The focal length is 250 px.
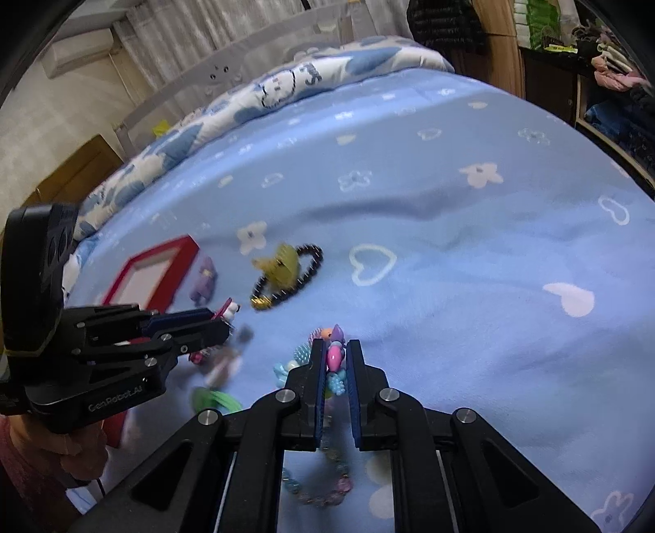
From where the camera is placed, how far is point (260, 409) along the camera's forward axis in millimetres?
67

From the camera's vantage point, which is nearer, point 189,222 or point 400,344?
point 400,344

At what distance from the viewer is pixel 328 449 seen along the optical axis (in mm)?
108

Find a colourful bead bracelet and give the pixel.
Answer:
(334, 356)

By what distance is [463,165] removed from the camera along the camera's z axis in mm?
225

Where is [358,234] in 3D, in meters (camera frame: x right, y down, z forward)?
(0.027, -0.028, 0.218)

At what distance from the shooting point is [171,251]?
332 mm

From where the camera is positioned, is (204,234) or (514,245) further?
(204,234)

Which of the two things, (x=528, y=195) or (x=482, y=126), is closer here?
(x=528, y=195)

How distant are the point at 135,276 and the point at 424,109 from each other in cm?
61.5

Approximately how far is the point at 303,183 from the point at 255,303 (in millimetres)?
192

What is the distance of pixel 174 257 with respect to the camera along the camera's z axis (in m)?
0.28

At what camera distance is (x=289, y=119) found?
614 millimetres

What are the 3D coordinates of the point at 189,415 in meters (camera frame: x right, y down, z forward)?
(-0.108, 0.113, 0.150)

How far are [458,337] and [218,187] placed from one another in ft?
1.56

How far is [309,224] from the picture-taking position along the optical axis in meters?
0.25

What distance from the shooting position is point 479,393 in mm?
95

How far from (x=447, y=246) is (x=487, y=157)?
141mm
